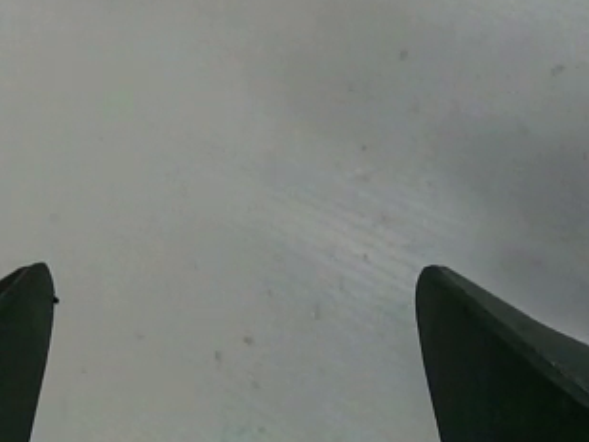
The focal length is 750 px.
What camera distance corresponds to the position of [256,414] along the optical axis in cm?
26.6

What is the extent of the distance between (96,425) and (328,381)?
112 mm

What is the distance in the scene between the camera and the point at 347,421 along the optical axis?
0.25 meters

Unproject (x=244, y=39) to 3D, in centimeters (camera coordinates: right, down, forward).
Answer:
(-1.7, -6.1, 24.9)

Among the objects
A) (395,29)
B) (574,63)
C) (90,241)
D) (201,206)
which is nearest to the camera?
(574,63)

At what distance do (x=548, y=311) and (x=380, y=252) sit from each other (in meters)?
0.05

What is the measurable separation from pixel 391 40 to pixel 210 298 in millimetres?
110

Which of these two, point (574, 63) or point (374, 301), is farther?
point (374, 301)

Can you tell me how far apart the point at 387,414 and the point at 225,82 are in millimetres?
121

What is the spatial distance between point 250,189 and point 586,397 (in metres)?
0.18

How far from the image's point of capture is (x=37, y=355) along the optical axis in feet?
0.45

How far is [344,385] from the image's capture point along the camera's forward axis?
0.814ft

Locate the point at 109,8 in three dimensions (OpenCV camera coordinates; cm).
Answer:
(-7.0, -8.0, 27.6)

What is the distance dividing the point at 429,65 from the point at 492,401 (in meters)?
0.13

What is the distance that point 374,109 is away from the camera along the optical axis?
0.23 m

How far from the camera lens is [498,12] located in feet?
0.69

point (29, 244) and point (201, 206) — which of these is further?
point (29, 244)

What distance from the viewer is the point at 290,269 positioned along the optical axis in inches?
9.92

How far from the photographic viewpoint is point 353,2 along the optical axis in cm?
22.9

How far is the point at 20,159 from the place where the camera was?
0.31 m

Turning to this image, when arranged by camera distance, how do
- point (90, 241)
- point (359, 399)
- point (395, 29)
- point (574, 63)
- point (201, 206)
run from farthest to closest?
point (90, 241) → point (201, 206) → point (359, 399) → point (395, 29) → point (574, 63)

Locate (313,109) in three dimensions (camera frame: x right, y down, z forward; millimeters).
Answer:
(6, -36, 241)

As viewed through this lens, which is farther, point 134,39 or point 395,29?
point 134,39
